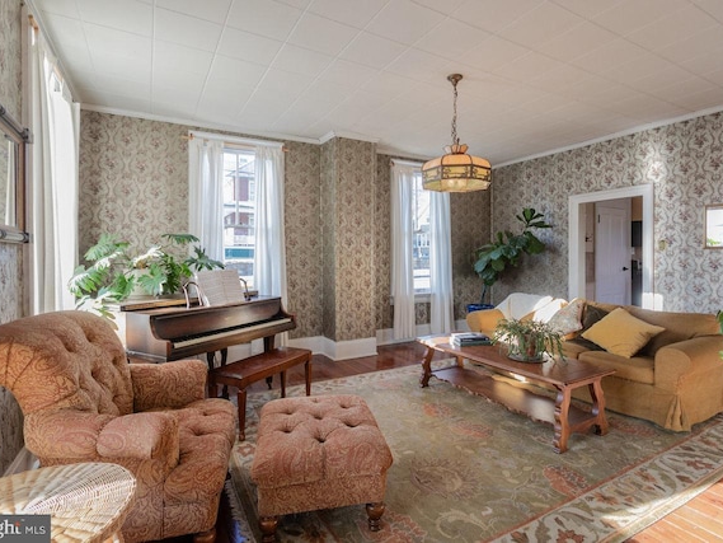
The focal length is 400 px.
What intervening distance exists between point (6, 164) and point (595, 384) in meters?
3.56

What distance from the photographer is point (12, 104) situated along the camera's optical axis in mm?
2086

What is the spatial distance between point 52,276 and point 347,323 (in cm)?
298

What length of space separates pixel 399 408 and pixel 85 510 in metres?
2.44

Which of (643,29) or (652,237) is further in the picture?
(652,237)

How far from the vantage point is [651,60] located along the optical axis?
9.91 ft

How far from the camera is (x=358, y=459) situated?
173cm

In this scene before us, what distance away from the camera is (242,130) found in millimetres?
4636

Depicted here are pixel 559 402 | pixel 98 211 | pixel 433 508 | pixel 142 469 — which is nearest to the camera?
pixel 142 469

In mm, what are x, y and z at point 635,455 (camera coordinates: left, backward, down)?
(-1681, -2421, 1127)

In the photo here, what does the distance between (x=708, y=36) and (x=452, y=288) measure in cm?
416

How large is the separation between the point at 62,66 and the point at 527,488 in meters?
4.32

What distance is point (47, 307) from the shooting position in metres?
2.64

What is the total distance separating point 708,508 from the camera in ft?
6.30

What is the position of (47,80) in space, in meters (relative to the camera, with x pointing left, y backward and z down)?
(2.09, -2.72, -1.27)

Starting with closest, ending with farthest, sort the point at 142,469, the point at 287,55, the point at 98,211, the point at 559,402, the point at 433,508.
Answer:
the point at 142,469 < the point at 433,508 < the point at 559,402 < the point at 287,55 < the point at 98,211

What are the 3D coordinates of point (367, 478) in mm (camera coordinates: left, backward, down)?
(-30, -1769, 913)

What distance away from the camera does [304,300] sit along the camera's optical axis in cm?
509

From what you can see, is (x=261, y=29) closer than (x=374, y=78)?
Yes

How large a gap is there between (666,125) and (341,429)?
484cm

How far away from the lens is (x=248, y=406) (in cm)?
332

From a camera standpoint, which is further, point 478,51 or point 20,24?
point 478,51

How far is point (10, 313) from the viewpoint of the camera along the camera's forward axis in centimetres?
205
